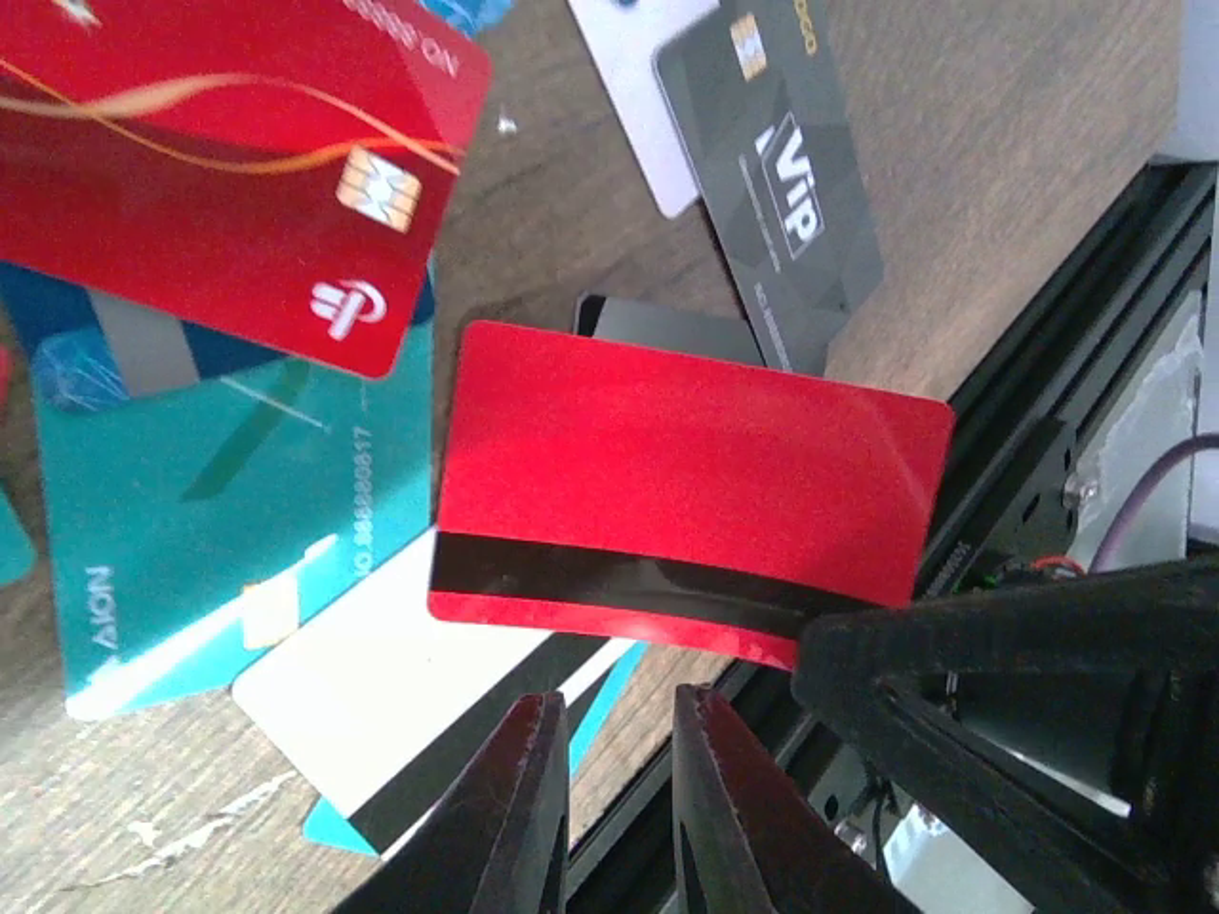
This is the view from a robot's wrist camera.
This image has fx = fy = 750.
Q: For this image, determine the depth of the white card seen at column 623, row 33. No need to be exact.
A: The white card seen at column 623, row 33 sits about 14 cm away.
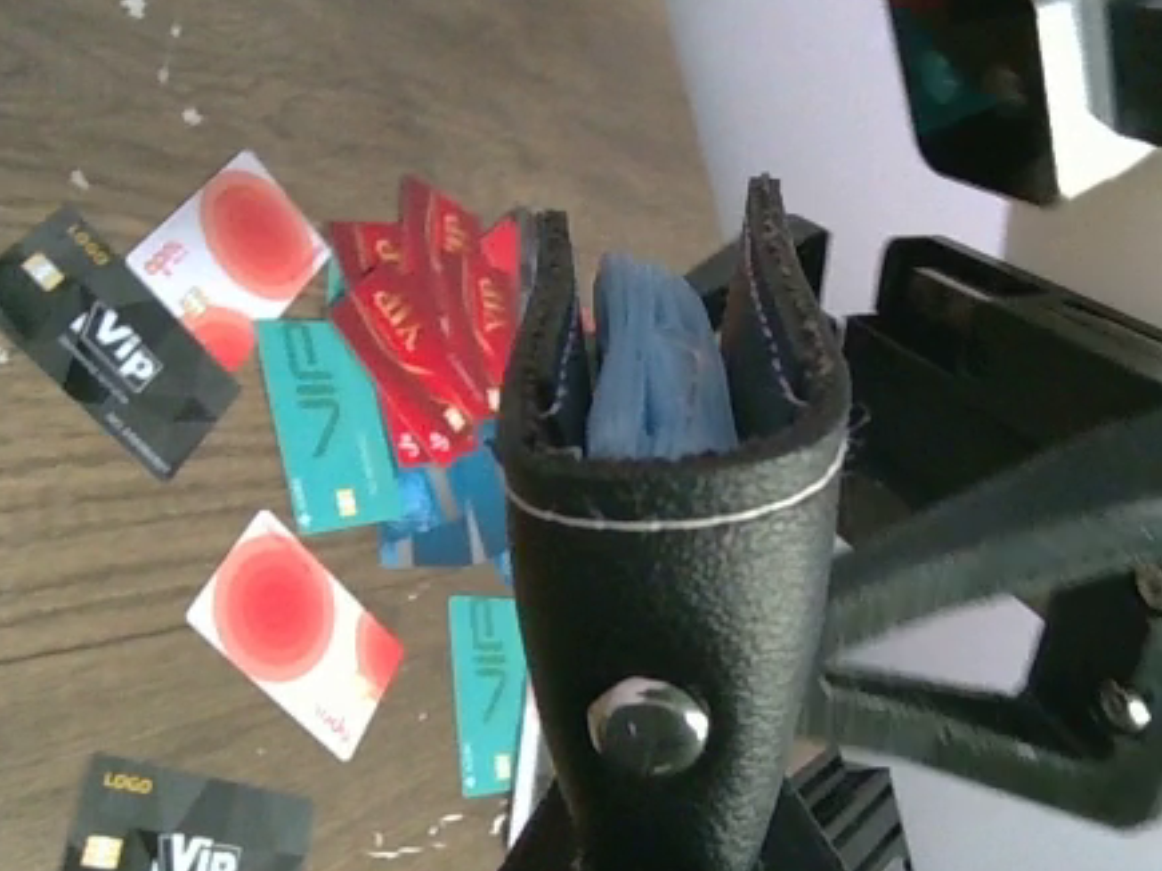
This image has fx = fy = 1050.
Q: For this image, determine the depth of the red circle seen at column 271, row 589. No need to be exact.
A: The red circle seen at column 271, row 589 sits about 38 cm away.
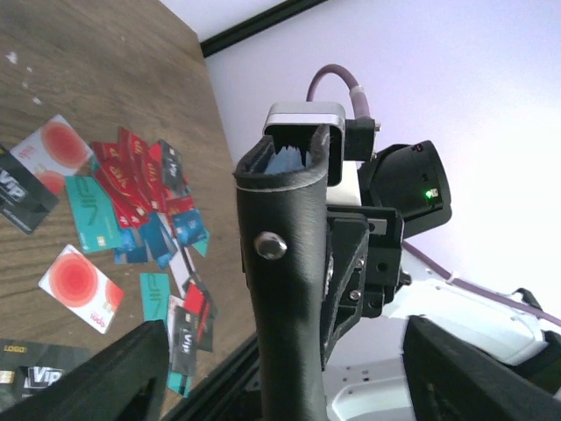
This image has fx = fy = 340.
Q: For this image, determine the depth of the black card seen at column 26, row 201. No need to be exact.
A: The black card seen at column 26, row 201 sits about 32 cm away.
